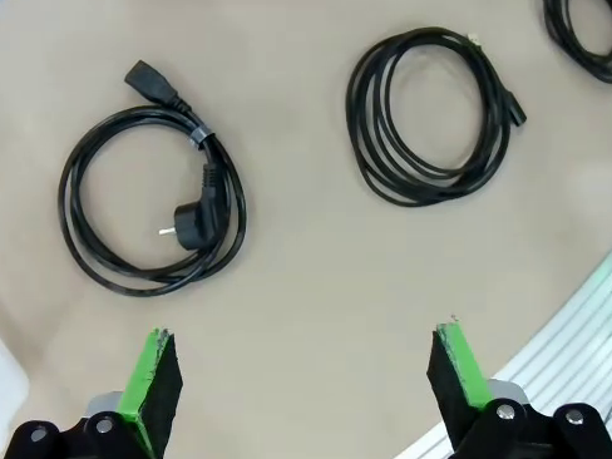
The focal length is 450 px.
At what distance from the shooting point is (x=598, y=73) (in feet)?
1.277

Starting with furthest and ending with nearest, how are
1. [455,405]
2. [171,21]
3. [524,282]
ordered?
[524,282] > [171,21] > [455,405]

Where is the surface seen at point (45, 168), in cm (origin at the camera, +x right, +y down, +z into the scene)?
(-22.8, -5.2, 35.0)

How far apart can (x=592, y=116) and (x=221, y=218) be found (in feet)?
1.288

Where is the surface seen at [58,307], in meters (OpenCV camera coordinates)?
(-0.220, 0.071, 0.360)

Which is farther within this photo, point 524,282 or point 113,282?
point 524,282

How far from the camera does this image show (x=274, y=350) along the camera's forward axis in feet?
1.262

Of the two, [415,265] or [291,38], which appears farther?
[415,265]

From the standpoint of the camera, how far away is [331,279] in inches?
15.19

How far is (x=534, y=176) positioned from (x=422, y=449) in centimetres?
40.0

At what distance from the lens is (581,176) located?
0.410m

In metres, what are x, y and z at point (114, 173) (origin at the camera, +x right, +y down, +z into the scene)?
(-0.161, -0.047, 0.358)

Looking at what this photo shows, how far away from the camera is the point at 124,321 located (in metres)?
0.368

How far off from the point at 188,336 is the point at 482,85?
34.6cm

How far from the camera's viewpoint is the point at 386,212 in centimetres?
38.7

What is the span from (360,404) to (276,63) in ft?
1.029

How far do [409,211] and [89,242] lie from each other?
10.84 inches

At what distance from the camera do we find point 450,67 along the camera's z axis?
1.263 feet

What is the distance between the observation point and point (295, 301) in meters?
0.384

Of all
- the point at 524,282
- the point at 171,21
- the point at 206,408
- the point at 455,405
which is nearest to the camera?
the point at 455,405

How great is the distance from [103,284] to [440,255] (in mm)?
294

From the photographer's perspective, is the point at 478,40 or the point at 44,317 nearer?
the point at 44,317

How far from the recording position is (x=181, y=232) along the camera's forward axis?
1.105 feet
